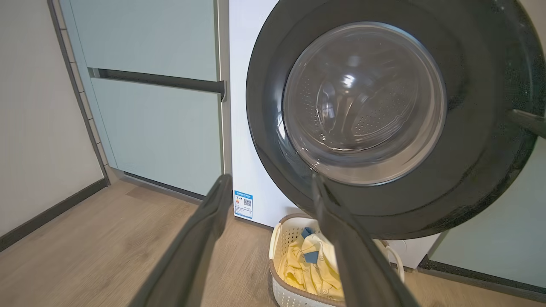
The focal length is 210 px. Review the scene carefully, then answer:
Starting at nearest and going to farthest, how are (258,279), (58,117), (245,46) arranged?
(245,46)
(258,279)
(58,117)

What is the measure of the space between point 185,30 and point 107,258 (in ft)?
2.33

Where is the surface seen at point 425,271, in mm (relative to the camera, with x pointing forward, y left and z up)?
(605, -462, -369)

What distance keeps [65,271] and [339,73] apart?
93.1cm

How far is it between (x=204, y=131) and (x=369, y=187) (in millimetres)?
471

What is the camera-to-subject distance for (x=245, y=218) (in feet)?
2.45

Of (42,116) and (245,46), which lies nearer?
(245,46)

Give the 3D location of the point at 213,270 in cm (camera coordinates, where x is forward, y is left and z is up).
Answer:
(60.6, 17.2, -35.7)

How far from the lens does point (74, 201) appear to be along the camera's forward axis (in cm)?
80.0

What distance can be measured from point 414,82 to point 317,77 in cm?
19.0

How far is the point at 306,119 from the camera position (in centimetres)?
51.7

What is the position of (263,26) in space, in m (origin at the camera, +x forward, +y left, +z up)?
(0.412, 0.017, 0.245)

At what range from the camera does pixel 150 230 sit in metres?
0.73

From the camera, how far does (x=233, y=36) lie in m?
0.46

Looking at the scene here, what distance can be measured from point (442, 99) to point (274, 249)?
0.47m

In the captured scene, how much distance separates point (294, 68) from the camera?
1.513 ft

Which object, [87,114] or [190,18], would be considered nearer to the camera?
[190,18]

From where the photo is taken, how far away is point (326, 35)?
411 millimetres

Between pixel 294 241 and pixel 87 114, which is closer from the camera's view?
pixel 294 241

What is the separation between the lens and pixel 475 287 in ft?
1.86

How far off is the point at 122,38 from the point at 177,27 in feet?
0.66

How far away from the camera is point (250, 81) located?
462mm

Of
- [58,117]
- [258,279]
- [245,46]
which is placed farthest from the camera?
[58,117]
